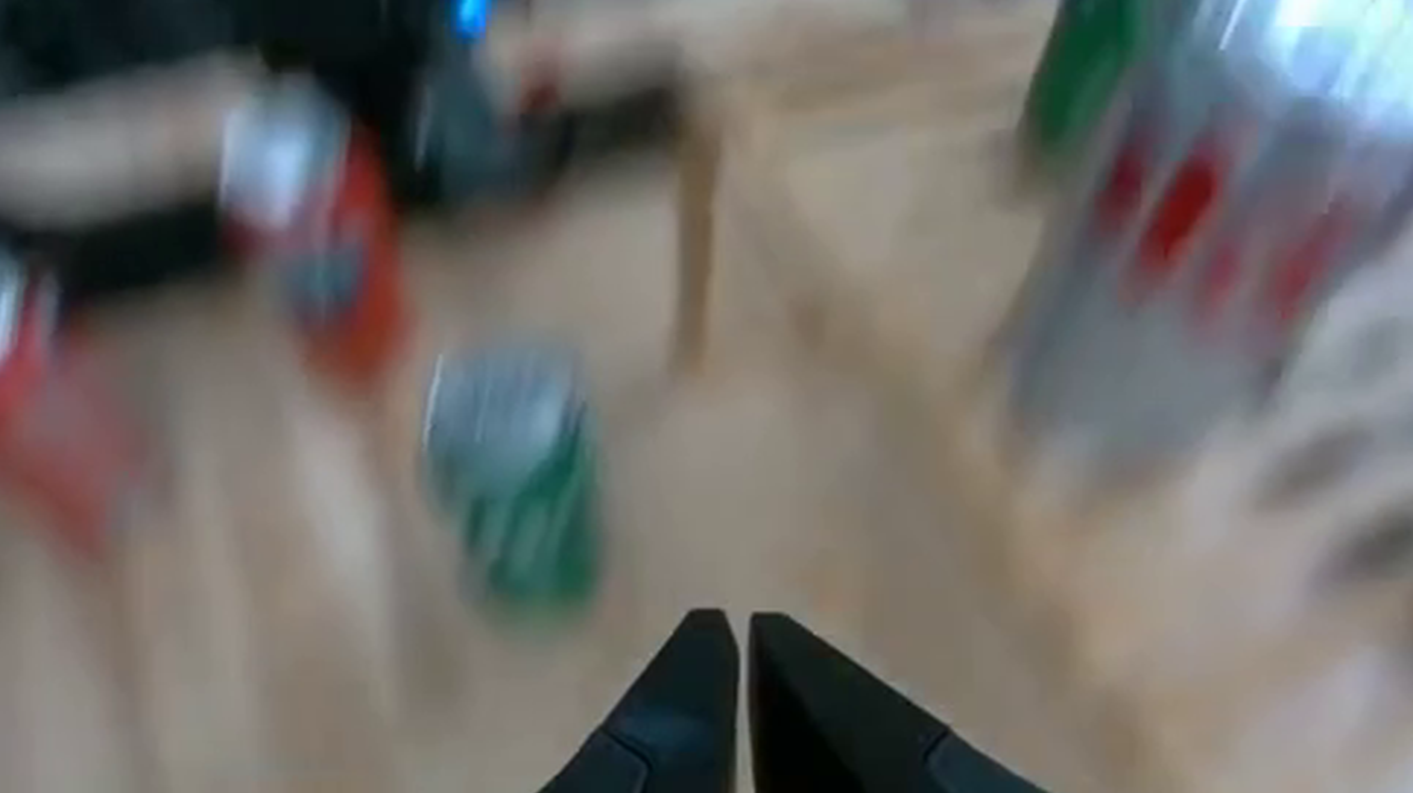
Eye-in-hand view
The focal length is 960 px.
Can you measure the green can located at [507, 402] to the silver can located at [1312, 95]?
24.1 centimetres
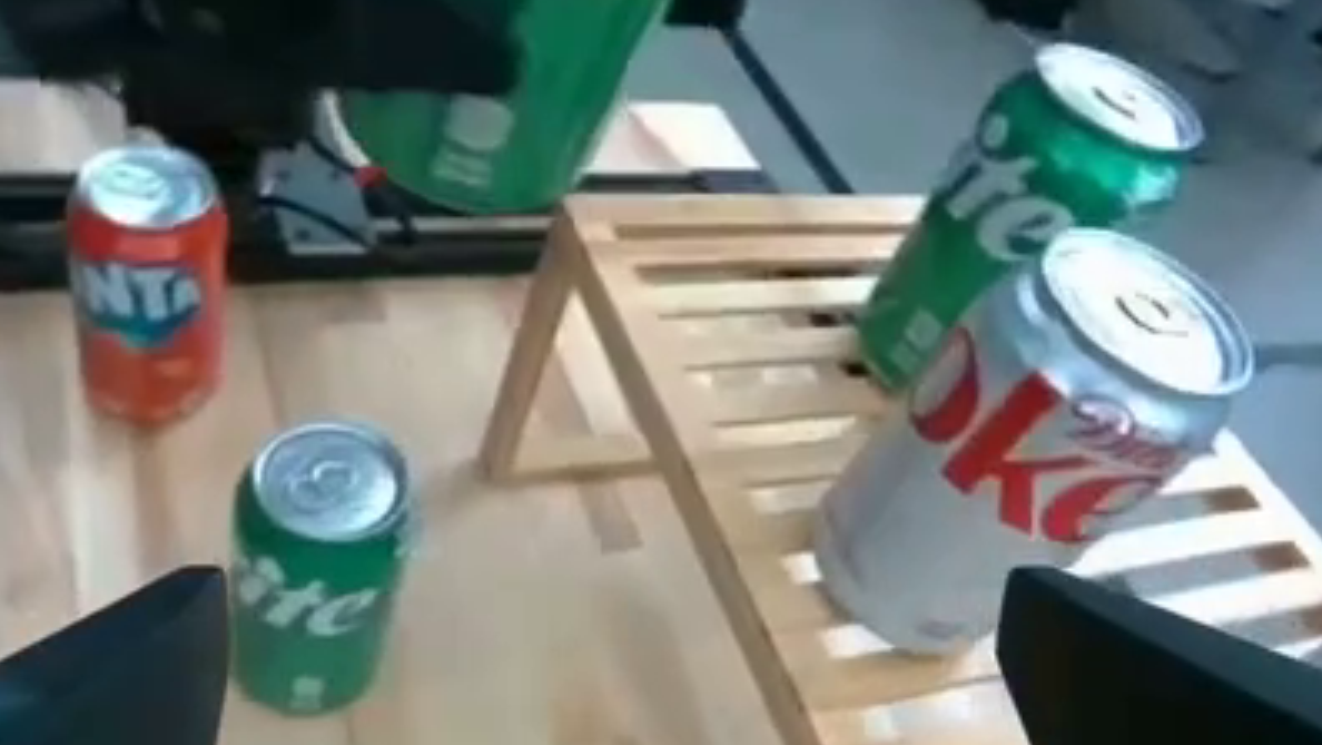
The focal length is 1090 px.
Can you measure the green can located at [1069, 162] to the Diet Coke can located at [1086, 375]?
11.2 centimetres
